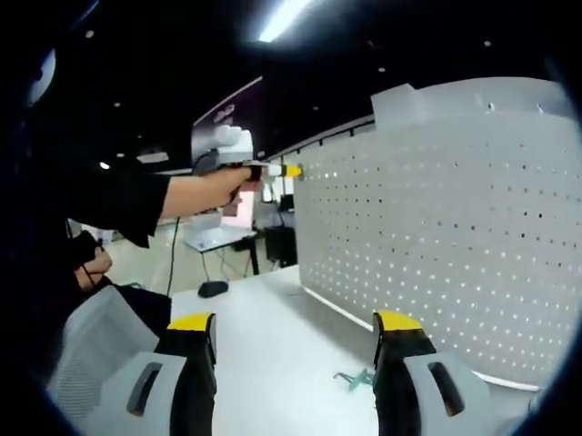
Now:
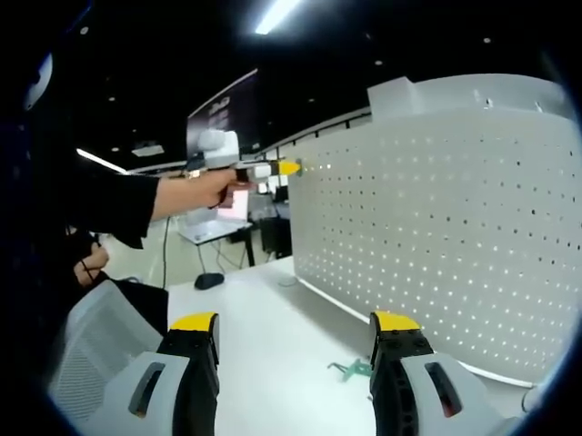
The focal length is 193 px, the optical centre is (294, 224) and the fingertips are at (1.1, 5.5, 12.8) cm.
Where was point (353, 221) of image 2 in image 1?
[359, 229]
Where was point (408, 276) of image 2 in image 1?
[415, 284]
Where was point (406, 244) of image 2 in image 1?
[413, 252]
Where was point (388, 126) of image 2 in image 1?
[392, 133]
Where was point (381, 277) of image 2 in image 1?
[388, 286]
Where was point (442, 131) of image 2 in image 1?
[447, 137]
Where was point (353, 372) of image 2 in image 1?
[359, 382]
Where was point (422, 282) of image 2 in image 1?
[429, 290]
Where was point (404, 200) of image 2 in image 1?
[411, 207]
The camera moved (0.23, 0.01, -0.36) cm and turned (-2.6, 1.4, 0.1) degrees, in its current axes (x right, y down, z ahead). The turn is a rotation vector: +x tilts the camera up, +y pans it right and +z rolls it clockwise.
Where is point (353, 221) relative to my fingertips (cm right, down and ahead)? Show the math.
Match in image 1: (359, 229)
Lens distortion: small
With the camera's turn undone = (359, 229) rotated by (2.6, -1.4, -0.1) degrees = (354, 220)
Shift in x = 354 - 353 = 1 px, too small to triangulate
Depth ≈ 33.9 cm
Right of the camera ≈ 10.8 cm
Down from the camera ≈ -0.6 cm
From the fingertips = (right, down, depth) - fingertips = (10.8, -0.6, 33.9) - (1.1, 5.5, 12.8) = (9.7, -6.1, 21.1) cm
Between the fingers? no
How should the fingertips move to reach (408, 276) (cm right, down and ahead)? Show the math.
Match in image 1: (415, 284)
Lens distortion: too large to triangulate
Depth ≈ 25.3 cm
Right of the camera ≈ 17.8 cm
Down from the camera ≈ 8.1 cm
From the fingertips = (right, down, depth) - fingertips = (17.8, 8.1, 25.3) - (1.1, 5.5, 12.8) = (16.7, 2.6, 12.5) cm
Between the fingers? no
